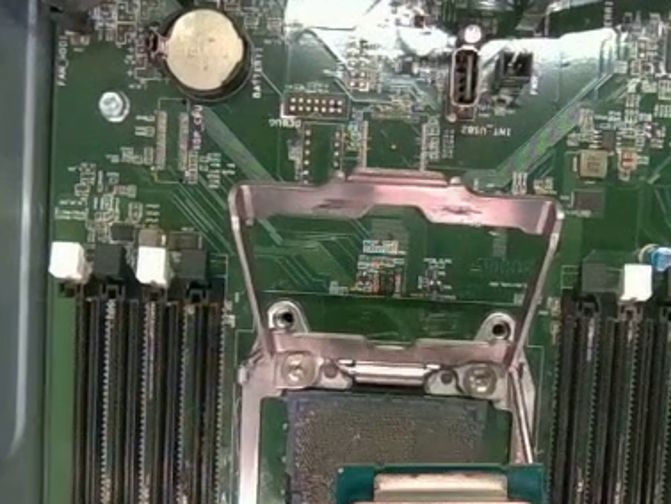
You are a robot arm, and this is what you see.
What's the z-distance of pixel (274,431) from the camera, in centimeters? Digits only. 18.4
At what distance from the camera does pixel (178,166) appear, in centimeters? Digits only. 18.9
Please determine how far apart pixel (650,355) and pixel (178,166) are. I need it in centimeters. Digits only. 13.2
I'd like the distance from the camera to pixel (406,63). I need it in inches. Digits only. 7.3
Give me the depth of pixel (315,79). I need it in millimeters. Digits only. 187
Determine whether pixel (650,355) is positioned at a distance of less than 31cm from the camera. yes
